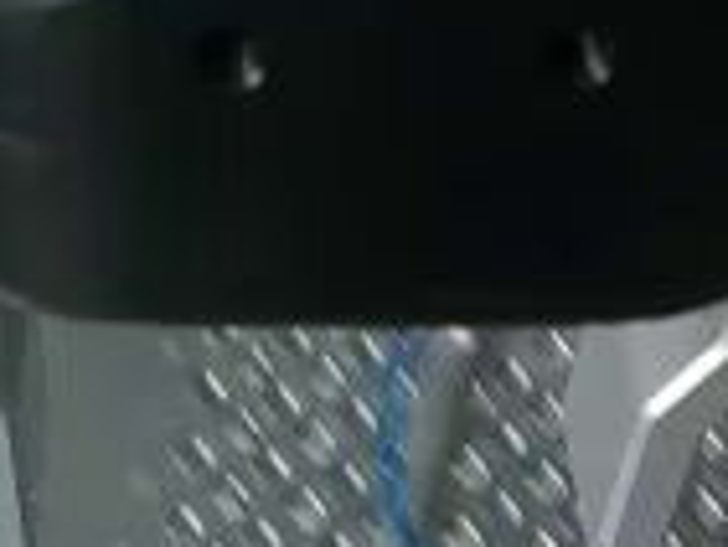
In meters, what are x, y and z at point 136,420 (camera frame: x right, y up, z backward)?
(-0.060, -0.039, -0.410)

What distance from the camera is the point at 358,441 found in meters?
0.41

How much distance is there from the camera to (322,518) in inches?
15.77

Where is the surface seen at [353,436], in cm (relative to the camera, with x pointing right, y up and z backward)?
(-0.3, -4.3, -41.5)

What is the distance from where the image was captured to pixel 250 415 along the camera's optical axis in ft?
1.36

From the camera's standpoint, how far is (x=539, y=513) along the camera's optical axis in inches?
16.06

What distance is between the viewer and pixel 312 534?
397mm

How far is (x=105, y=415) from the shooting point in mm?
409

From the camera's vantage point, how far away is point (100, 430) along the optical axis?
40.7 cm

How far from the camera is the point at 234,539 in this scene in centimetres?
39.4
